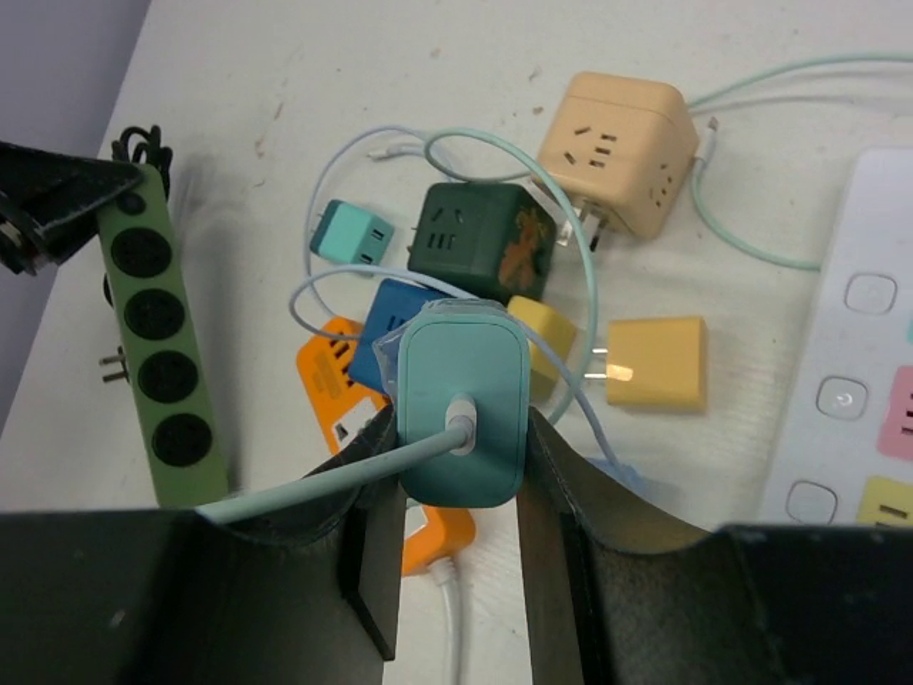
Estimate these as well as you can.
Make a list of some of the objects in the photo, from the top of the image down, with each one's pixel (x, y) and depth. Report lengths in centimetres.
beige cube power adapter: [621, 149]; 24.9 cm
white cable: [394, 150]; 40.0 cm
dark green cube adapter: [492, 241]; 27.4 cm
blue charger: [395, 303]; 29.4 cm
yellow charger: [554, 328]; 27.7 cm
yellow charger: [652, 363]; 25.4 cm
orange power strip: [341, 407]; 33.6 cm
white power strip: [843, 451]; 20.6 cm
white cable: [442, 571]; 30.1 cm

